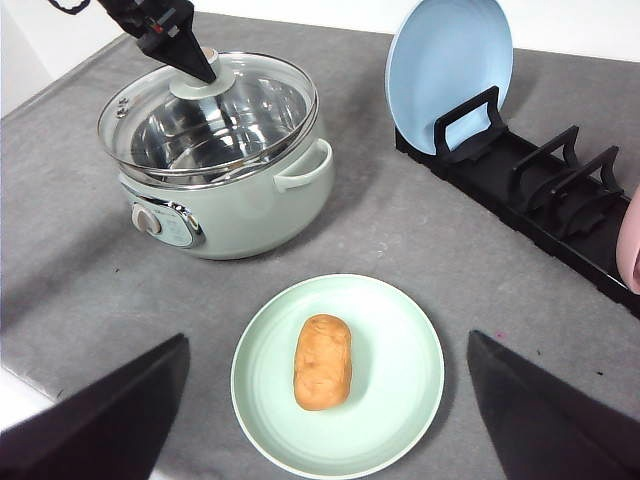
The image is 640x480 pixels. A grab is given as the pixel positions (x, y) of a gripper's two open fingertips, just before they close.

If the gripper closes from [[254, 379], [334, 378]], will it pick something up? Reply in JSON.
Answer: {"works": false, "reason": "finger_hits_object"}

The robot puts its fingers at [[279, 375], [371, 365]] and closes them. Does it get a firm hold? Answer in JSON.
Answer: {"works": true}

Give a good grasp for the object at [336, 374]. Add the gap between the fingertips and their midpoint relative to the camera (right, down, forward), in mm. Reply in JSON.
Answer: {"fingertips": [[287, 367], [363, 364]], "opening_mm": 72, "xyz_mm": [-3, 119, 424]}

